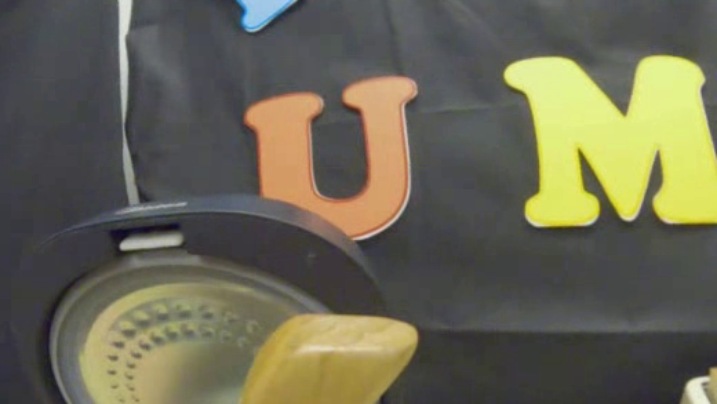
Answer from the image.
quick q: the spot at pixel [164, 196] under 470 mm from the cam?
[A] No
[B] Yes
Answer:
[A]
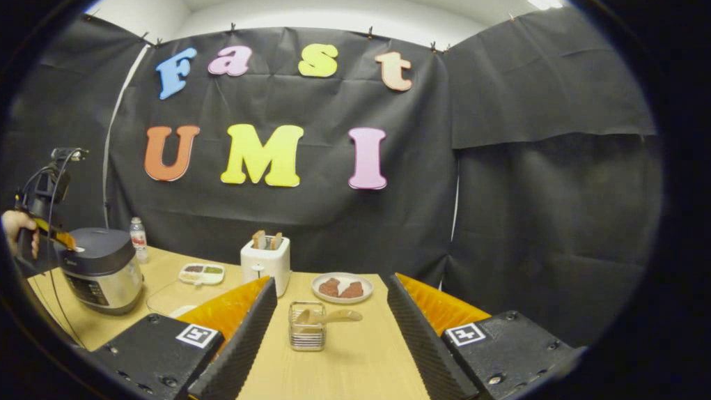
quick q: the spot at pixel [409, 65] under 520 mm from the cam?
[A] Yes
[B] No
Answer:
[B]
